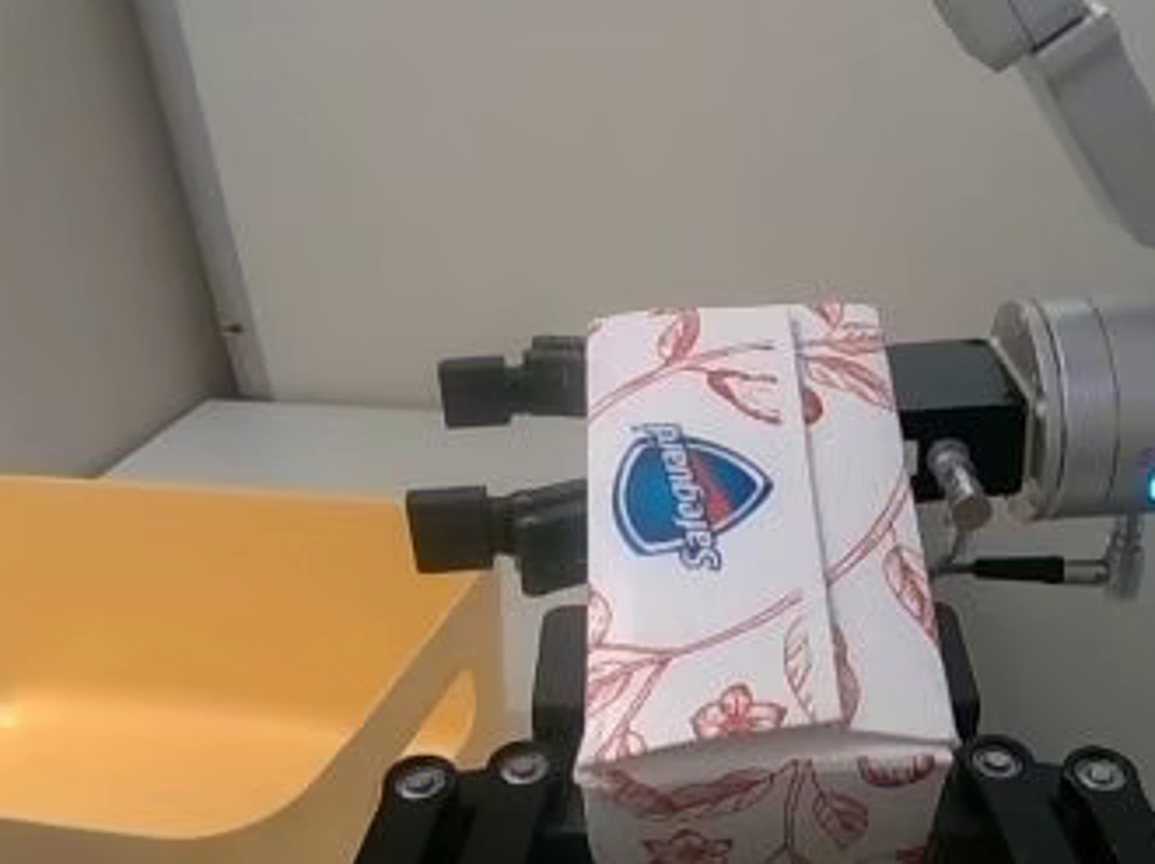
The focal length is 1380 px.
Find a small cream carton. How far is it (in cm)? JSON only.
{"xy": [764, 694], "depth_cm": 14.4}
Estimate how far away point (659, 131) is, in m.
0.81
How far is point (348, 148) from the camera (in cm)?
86.6
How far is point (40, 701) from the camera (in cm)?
60.5
